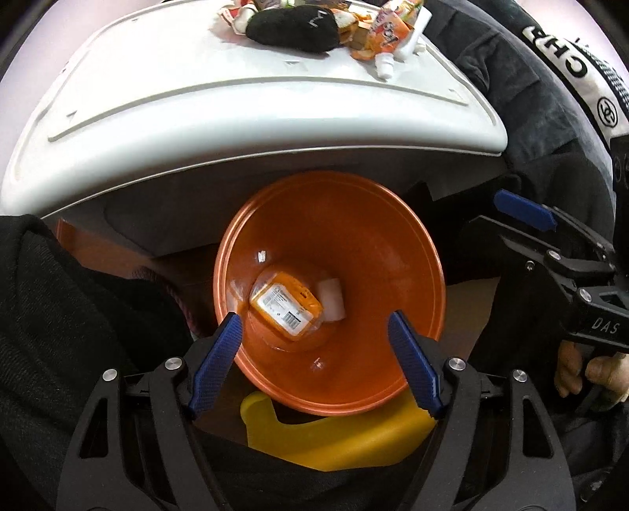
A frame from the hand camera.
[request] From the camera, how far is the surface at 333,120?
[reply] The camera is 0.156 meters from the surface at 333,120.
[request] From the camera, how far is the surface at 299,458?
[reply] The camera is 0.199 meters from the surface at 299,458.
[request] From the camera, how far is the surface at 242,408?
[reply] The camera is 0.379 meters from the surface at 242,408.
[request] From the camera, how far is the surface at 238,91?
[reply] The camera is 0.147 meters from the surface at 238,91.
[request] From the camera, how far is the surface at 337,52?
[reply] The camera is 0.199 meters from the surface at 337,52.
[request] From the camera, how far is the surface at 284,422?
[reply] The camera is 0.282 meters from the surface at 284,422.
